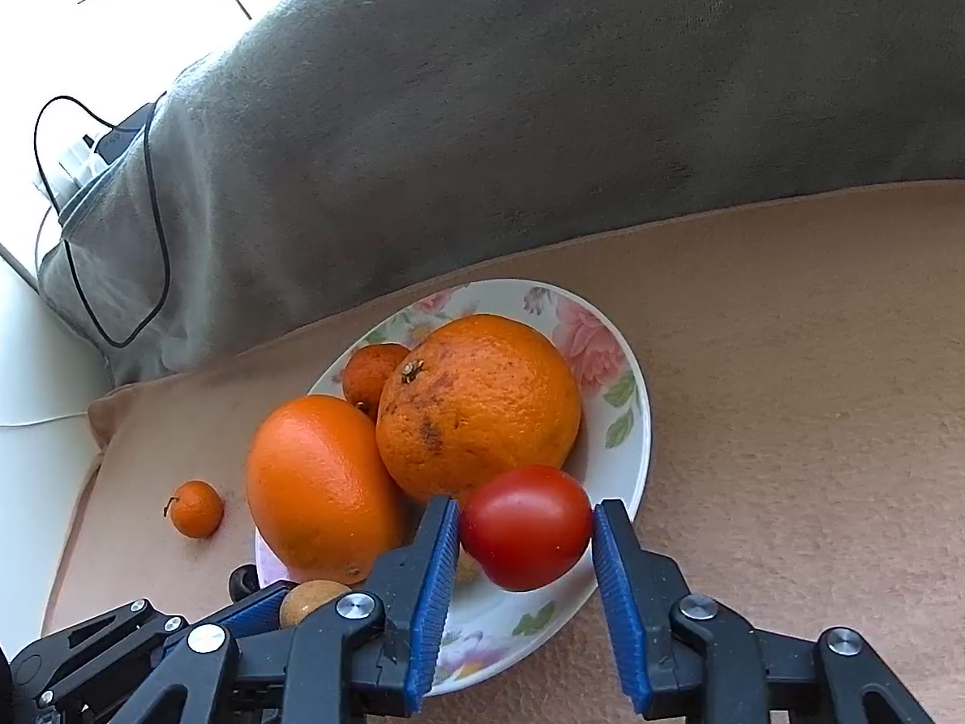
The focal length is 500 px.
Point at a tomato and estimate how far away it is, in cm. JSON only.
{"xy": [527, 526], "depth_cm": 11.1}
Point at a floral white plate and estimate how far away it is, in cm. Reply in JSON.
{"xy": [491, 629], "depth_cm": 14.0}
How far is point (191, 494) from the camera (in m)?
0.256
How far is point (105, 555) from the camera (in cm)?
31.8
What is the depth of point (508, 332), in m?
0.163
